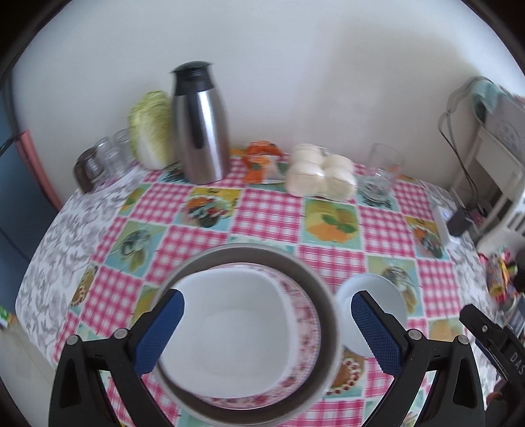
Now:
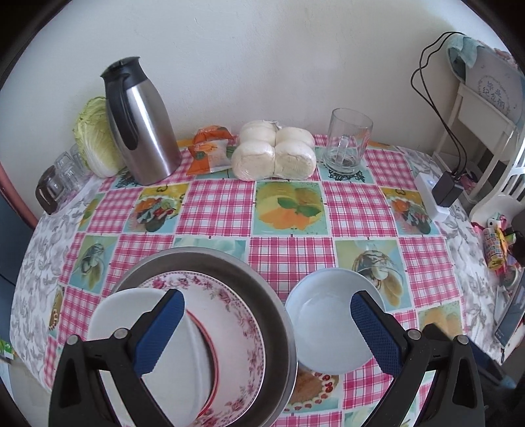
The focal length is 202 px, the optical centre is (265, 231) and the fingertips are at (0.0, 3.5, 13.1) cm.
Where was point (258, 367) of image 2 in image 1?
[312, 347]
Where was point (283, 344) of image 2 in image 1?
[333, 328]
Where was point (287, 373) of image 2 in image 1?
[334, 355]
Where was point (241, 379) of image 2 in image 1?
[292, 359]
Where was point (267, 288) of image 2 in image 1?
[323, 284]
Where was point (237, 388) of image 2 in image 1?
[288, 368]
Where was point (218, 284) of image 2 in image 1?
[280, 277]
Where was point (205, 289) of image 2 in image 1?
[267, 280]
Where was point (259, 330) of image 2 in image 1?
[317, 315]
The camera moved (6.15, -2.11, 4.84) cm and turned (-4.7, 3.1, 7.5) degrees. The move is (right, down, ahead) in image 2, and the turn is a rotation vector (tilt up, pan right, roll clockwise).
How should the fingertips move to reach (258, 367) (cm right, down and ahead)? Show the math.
In image 1: (312, 347)
Lens distortion: too large to triangulate
Depth by eye ~ 15.6 cm
Right of the camera ~ -0.7 cm
Down from the camera ~ 12.5 cm
Offset = (right, down, depth) - fingertips = (-0.7, 12.5, 15.6) - (0.0, 3.5, 13.1) = (-0.7, 9.0, 2.5) cm
If I closed now, would that point be between the fingertips? no
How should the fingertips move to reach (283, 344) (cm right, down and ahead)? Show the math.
In image 1: (333, 328)
Lens distortion: too large to triangulate
Depth by eye ~ 16.4 cm
Right of the camera ~ 1.6 cm
Down from the camera ~ 10.3 cm
Offset = (right, down, depth) - fingertips = (1.6, 10.3, 16.4) - (0.0, 3.5, 13.1) = (1.6, 6.8, 3.3) cm
If I closed now, would that point be between the fingertips? no
